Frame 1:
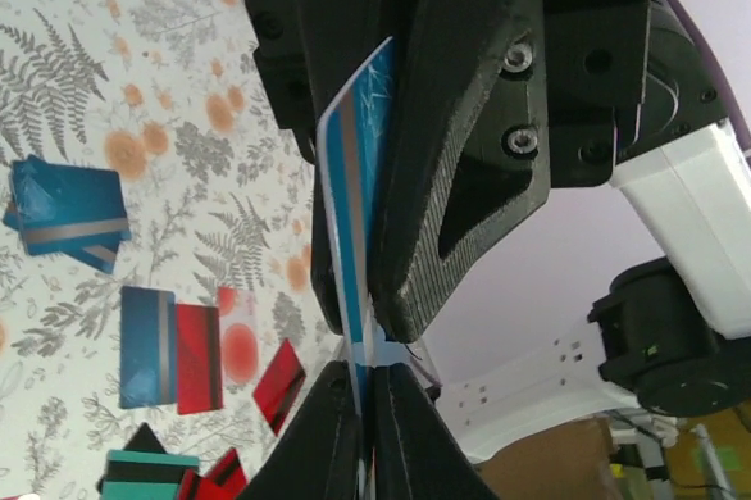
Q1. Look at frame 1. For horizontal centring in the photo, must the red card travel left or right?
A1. right

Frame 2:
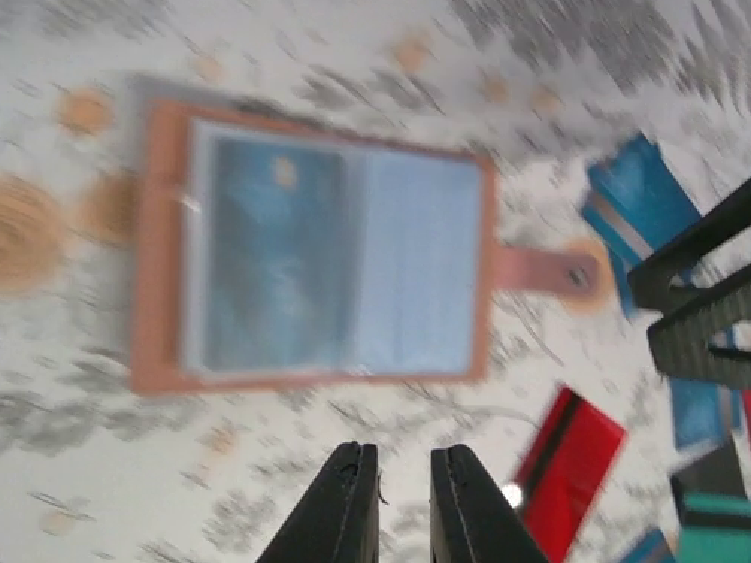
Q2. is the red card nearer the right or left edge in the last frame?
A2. right

